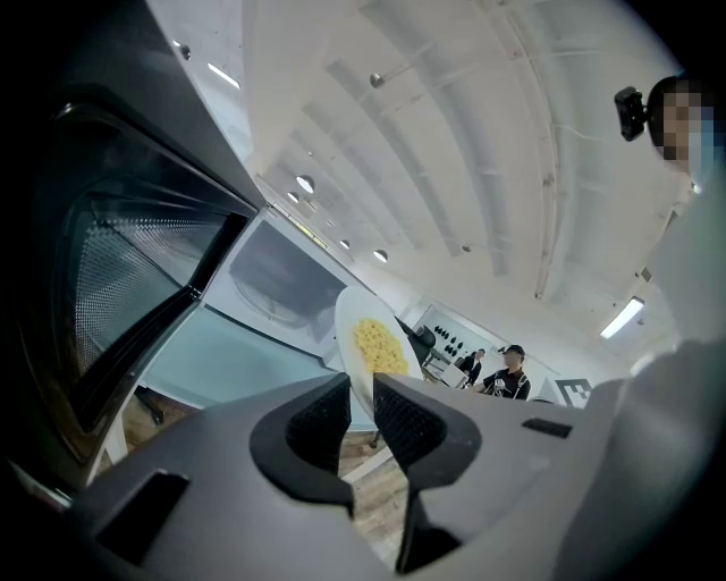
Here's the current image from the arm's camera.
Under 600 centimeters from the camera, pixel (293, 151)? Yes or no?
yes

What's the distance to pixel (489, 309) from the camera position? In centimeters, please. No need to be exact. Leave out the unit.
388

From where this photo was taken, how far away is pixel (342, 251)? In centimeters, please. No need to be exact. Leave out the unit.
714

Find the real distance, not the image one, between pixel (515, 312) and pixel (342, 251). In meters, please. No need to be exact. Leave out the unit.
6.38

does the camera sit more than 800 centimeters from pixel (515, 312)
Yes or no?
no

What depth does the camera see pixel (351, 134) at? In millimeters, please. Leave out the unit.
3009

